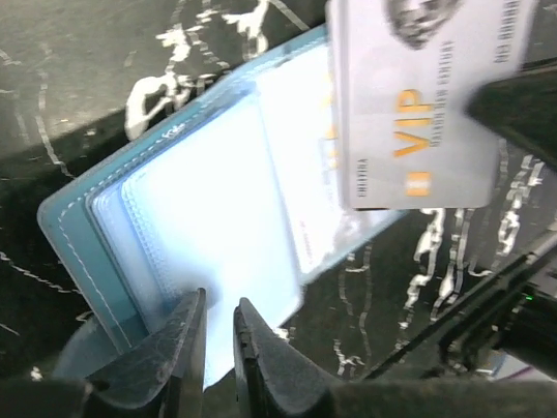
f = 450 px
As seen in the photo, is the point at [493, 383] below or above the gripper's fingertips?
The point at [493, 383] appears below the gripper's fingertips in the photo.
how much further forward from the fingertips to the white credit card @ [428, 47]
Only counting the approach direction, the white credit card @ [428, 47] is forward of the fingertip plane by 65 millimetres.
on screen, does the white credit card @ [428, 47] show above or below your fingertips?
In the picture, the white credit card @ [428, 47] is above the fingertips.
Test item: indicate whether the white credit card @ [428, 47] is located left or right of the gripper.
Measured against the claw, the white credit card @ [428, 47] lies right.
